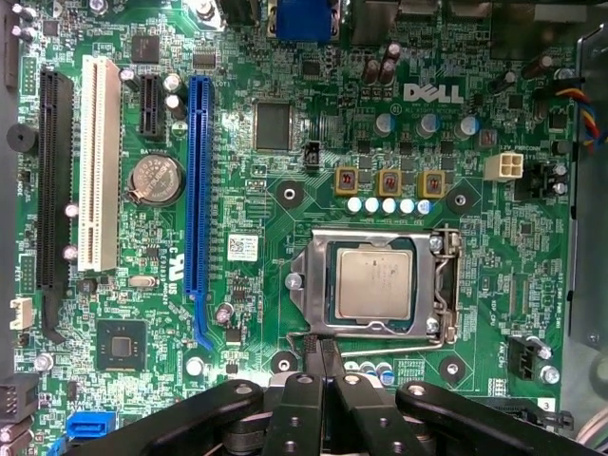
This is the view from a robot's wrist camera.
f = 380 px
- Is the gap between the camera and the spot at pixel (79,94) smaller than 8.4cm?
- No
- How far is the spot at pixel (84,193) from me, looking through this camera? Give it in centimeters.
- 14.8cm
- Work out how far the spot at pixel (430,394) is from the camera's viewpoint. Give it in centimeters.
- 10.6cm
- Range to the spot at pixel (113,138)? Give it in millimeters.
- 157mm
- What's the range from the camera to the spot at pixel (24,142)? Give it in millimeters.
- 154mm
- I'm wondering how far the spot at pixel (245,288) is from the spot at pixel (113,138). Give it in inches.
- 3.3in
